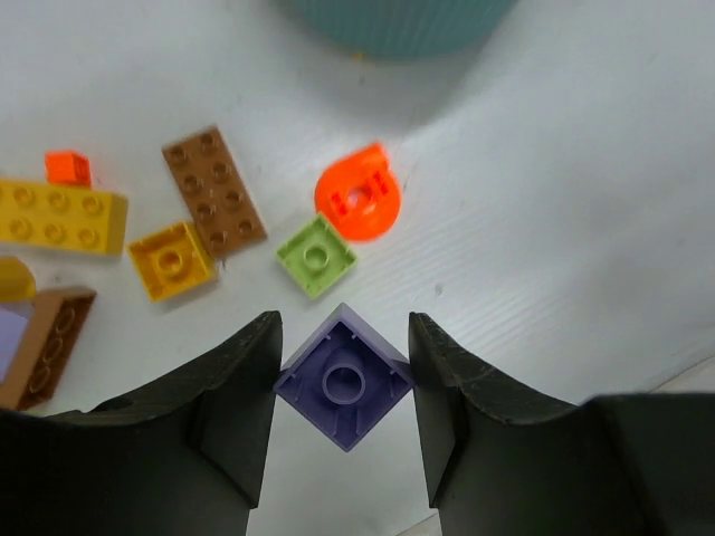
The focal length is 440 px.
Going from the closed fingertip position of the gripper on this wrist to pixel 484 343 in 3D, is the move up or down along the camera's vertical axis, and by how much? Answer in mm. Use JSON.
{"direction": "down", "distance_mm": 24}

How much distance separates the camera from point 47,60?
229 mm

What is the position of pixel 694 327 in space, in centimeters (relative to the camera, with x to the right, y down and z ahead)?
(20.2, 3.2, 26.1)

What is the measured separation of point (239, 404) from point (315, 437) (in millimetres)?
162

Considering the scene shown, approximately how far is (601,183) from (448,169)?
0.092 metres

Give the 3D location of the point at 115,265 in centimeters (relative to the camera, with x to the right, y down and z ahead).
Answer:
(-13.2, -0.5, 23.4)

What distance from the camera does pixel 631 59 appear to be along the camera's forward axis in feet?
0.834

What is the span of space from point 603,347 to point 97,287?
289 mm

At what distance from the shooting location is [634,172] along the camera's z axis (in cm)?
25.6

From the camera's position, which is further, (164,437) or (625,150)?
(625,150)

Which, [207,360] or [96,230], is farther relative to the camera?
[96,230]

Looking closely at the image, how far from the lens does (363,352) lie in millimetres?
137

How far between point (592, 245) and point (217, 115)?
0.226 meters

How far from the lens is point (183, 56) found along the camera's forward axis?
235mm

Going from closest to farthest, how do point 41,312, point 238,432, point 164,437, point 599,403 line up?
point 599,403, point 164,437, point 238,432, point 41,312

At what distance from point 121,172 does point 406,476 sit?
231 millimetres

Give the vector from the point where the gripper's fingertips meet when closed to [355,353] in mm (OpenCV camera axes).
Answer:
(4, 8, -13)

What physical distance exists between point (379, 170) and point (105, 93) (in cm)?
15.2

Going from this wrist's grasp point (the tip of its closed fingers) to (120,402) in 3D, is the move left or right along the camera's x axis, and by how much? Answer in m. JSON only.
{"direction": "left", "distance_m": 0.036}

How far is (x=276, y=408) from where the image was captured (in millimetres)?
243

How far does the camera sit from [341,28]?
20.2 centimetres

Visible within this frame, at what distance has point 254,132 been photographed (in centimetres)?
23.9

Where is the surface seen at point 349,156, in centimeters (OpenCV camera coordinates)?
(-0.6, -6.5, 24.1)

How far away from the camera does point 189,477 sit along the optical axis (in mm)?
69

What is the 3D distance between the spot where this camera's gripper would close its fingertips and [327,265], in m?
0.079

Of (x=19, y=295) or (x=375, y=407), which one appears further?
(x=19, y=295)

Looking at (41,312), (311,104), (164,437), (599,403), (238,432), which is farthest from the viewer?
(311,104)
